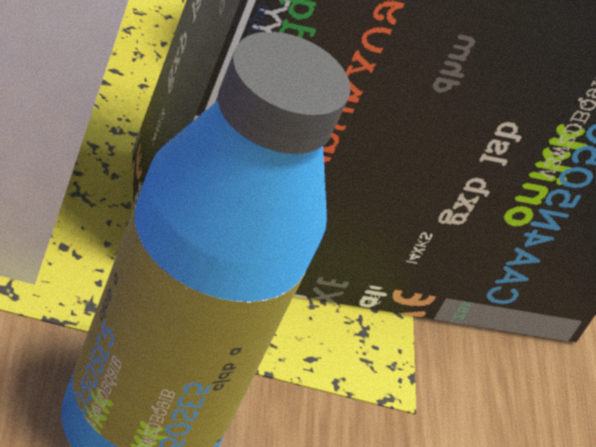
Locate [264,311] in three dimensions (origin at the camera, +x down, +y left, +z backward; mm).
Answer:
(23, 9, -414)

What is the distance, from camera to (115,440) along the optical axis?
0.448 metres

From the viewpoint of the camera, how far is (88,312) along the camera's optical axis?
50.0 cm

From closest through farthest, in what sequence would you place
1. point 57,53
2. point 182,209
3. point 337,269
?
1. point 182,209
2. point 57,53
3. point 337,269

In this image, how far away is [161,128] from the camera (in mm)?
517

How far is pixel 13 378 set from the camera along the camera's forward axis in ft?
1.553

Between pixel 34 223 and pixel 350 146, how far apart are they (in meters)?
0.099

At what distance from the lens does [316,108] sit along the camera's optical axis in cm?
37.9

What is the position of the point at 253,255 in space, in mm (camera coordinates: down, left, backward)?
(8, 11, -396)

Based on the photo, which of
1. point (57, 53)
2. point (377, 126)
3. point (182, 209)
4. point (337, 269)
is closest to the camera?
point (182, 209)

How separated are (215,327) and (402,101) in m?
0.105

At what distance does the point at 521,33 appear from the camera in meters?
0.463

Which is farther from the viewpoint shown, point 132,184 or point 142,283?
point 132,184

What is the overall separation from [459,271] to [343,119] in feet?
0.270

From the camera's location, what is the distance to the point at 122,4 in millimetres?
427

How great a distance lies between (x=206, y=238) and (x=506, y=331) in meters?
0.193

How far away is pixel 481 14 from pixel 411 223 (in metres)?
0.086

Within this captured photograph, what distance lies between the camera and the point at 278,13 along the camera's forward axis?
449 mm

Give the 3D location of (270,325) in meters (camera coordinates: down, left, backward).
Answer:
(0.027, 0.007, -0.424)

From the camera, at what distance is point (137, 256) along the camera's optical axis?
41.2 centimetres

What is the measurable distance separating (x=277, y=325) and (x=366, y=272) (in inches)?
4.13

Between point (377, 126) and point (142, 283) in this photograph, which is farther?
point (377, 126)
